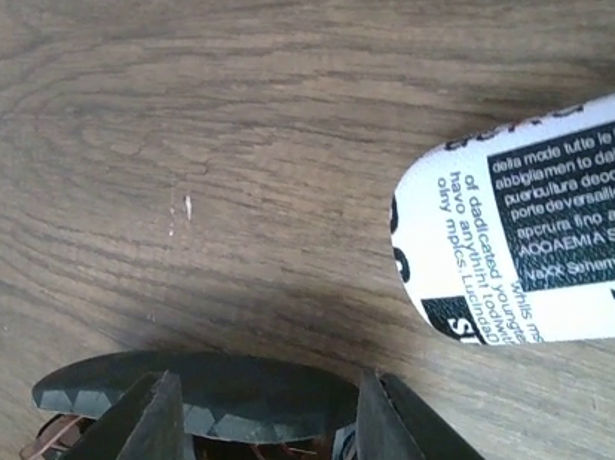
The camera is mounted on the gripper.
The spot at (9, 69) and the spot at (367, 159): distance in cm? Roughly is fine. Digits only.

25

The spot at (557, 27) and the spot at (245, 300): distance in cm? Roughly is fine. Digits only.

16

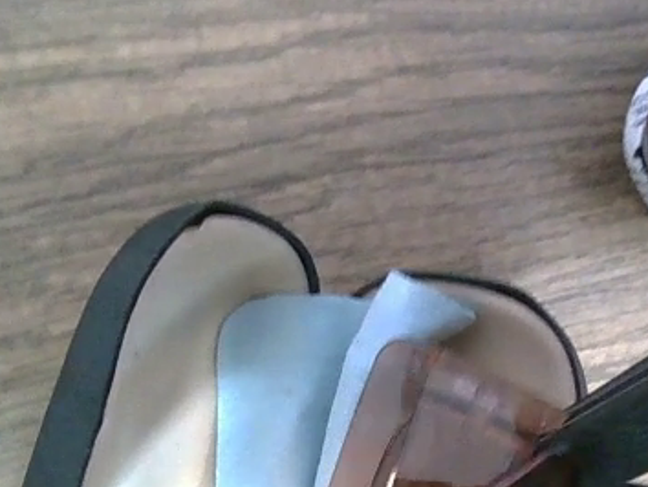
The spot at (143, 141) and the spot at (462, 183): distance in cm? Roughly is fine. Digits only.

8

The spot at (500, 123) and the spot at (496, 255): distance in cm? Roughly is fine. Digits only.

3

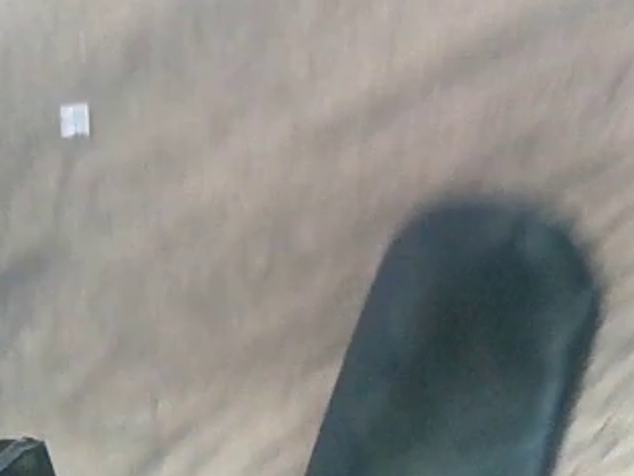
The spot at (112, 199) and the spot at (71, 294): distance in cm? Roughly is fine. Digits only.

4

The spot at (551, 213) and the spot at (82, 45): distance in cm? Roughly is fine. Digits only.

20

